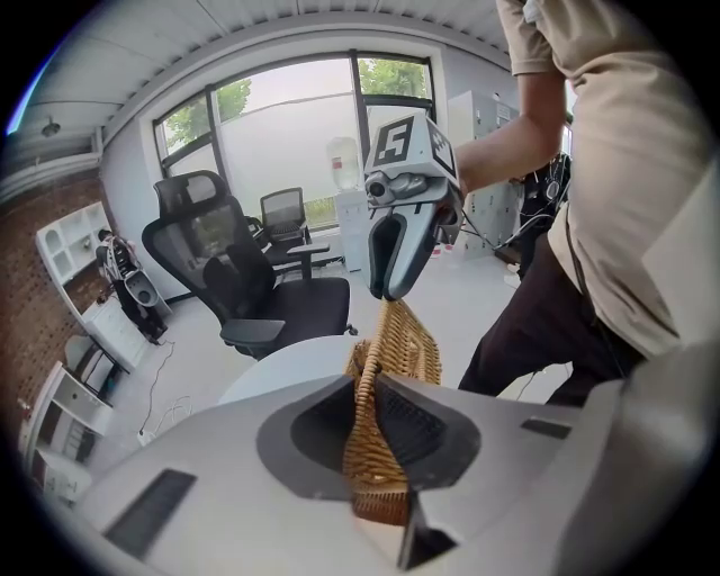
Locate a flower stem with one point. not in this picture
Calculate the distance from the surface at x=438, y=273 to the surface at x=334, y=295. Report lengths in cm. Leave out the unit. 133.0
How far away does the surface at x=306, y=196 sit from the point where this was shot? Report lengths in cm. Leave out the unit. 192.5
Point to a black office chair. x=243, y=277
